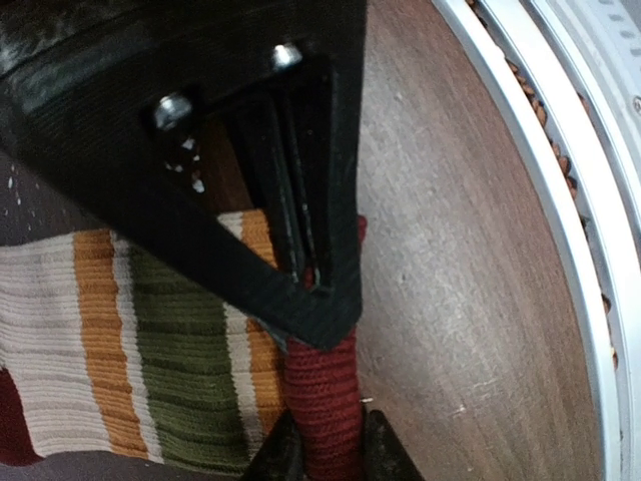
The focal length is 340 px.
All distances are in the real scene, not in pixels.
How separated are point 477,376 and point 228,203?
9.8cm

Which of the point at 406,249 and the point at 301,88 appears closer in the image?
the point at 301,88

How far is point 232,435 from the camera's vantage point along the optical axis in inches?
3.53

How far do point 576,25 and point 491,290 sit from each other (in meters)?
0.135

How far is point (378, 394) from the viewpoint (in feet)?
0.325

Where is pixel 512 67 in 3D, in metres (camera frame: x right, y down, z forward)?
(0.071, -0.071, 0.105)

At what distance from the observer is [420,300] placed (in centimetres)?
10.1

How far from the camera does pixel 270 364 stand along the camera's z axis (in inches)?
3.61

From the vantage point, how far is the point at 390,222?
10.1 centimetres

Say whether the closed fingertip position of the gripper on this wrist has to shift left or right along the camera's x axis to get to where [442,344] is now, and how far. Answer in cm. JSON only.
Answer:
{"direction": "right", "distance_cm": 3.5}

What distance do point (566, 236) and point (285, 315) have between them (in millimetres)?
104

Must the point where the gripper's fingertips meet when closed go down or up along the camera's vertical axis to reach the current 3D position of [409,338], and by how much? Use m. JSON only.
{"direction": "up", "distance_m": 0.026}

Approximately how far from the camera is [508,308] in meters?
0.102

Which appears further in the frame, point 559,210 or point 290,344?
point 559,210

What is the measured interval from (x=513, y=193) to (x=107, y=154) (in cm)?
11.4

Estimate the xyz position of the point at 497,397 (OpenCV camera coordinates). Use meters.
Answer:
(0.059, 0.051, 0.101)

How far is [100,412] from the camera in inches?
3.55

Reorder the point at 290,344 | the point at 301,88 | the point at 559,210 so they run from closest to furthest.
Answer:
the point at 301,88 < the point at 290,344 < the point at 559,210

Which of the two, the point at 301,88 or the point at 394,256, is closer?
the point at 301,88

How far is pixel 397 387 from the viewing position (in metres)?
0.099

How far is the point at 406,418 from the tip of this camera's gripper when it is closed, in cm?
2.5

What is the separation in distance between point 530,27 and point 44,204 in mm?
209

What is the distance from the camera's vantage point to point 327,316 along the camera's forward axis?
7.8 cm

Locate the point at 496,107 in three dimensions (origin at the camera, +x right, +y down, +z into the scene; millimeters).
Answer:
(60, -51, 104)

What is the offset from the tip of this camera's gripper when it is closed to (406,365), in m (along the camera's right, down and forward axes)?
(0.023, -0.017, 0.007)

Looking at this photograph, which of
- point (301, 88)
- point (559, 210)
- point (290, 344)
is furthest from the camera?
point (559, 210)

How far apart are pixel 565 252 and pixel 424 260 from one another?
0.190 feet
